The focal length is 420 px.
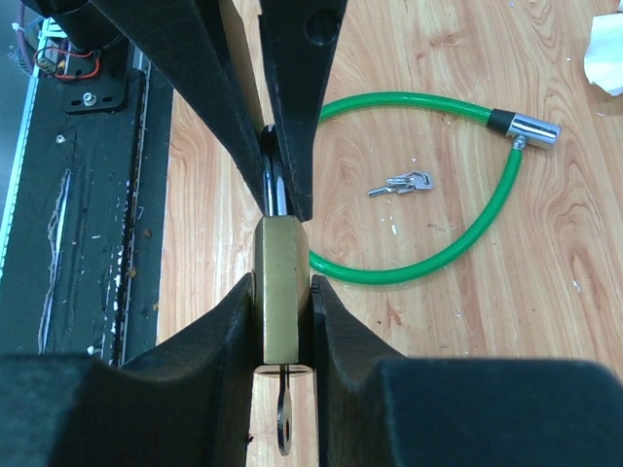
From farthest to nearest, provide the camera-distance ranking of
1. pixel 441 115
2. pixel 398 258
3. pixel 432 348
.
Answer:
pixel 441 115 > pixel 398 258 > pixel 432 348

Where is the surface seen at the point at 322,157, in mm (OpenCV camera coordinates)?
(10, -72, 397)

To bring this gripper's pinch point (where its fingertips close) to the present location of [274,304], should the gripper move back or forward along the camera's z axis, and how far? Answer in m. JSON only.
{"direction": "back", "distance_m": 0.041}

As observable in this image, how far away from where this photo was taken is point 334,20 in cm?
9.0

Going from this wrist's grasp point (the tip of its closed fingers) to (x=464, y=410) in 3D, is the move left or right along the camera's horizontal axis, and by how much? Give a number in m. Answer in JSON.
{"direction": "right", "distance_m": 0.020}

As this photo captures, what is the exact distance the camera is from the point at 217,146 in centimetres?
41.0

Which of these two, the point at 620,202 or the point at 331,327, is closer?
the point at 331,327

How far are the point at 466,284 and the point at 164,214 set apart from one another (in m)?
0.284

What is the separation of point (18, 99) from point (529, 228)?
1.749 ft

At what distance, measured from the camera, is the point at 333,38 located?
9.4 centimetres

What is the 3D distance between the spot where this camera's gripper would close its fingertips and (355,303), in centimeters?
21.2

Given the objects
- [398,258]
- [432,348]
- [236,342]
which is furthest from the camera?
[398,258]

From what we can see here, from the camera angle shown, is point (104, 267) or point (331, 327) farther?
point (104, 267)

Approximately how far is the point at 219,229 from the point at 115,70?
22.0 cm

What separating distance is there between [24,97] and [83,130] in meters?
0.089

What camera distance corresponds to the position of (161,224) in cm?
40.2

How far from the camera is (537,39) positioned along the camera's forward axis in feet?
1.357

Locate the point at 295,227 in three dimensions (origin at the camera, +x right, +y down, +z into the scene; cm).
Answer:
(-0.4, -0.2, 11.4)

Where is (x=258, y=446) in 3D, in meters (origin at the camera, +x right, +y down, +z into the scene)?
(-0.010, 0.039, 0.077)

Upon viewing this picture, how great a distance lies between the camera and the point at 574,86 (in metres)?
0.395

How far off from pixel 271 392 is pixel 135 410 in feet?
0.050

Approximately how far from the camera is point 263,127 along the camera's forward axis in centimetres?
13.0

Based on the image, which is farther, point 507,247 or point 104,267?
point 104,267

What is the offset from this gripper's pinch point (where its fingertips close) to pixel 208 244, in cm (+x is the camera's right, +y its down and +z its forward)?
(-8.5, -0.8, 23.1)

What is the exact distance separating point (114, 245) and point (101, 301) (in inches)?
2.06

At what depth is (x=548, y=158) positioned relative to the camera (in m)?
0.375

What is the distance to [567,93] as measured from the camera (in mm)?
393
